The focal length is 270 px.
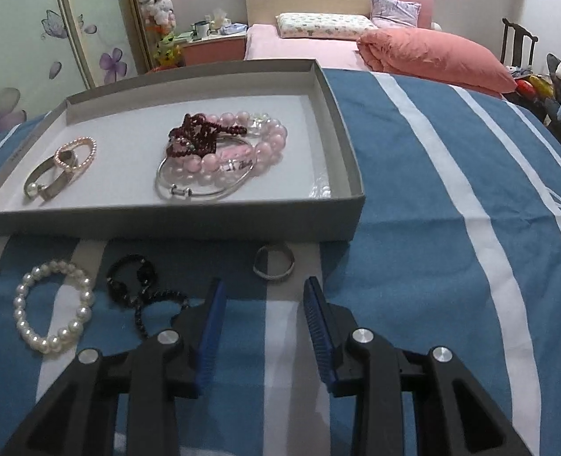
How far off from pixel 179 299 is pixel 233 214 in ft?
0.166

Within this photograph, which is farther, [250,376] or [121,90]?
[121,90]

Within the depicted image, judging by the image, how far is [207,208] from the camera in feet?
0.392

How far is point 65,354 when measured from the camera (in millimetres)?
102

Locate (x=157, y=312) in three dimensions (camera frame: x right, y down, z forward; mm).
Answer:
(-61, 43, 122)

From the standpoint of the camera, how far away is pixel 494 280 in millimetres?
126

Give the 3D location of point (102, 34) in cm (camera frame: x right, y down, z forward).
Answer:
(-110.2, -121.2, 109.9)

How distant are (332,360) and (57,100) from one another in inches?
60.65

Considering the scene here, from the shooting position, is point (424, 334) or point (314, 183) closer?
point (424, 334)

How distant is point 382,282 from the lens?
0.433 feet

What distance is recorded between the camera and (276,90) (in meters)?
0.257

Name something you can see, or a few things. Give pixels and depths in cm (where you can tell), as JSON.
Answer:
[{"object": "pink bead bracelet", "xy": [266, 148]}, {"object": "silver ring", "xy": [272, 275]}, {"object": "grey tray", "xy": [177, 223], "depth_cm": 13.0}, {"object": "white pearl bracelet", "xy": [20, 307]}, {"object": "black bead bracelet", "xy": [120, 285]}, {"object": "silver bangle", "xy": [204, 192]}]

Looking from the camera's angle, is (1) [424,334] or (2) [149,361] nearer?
(2) [149,361]

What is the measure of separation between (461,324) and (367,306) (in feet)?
0.184

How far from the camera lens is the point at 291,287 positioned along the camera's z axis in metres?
0.132

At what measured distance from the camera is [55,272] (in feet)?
0.431

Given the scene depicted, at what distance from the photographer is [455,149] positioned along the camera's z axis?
0.205 m

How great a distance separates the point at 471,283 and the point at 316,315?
10.4 centimetres
